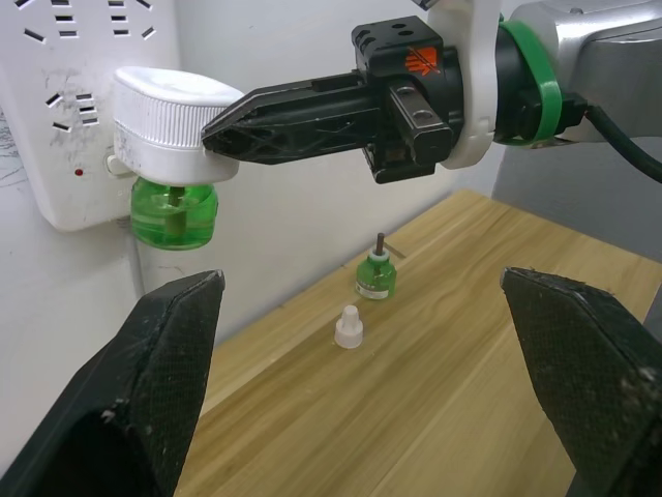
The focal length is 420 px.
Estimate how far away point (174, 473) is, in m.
0.069
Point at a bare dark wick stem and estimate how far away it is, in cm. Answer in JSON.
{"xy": [380, 243], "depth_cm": 47.0}
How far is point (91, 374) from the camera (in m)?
0.061
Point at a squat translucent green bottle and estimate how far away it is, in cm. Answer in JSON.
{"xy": [174, 209], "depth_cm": 20.8}
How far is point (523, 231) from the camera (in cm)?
61.8
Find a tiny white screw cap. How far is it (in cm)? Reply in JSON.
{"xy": [349, 327], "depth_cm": 42.5}
